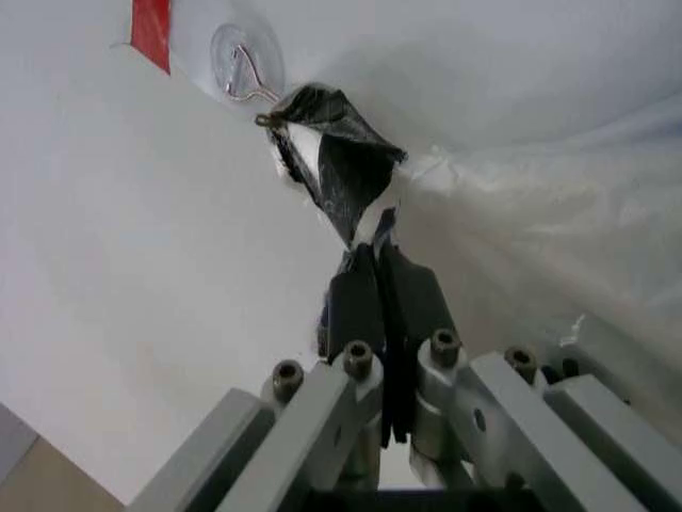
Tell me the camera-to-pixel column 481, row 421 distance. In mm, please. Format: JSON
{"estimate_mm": 75}
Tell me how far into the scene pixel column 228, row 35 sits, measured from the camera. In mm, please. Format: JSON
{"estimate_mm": 163}
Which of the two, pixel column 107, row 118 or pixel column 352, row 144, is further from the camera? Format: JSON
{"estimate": "pixel column 107, row 118"}
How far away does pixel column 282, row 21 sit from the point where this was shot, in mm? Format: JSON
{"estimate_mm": 153}
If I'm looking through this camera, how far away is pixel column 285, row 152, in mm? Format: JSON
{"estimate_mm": 160}
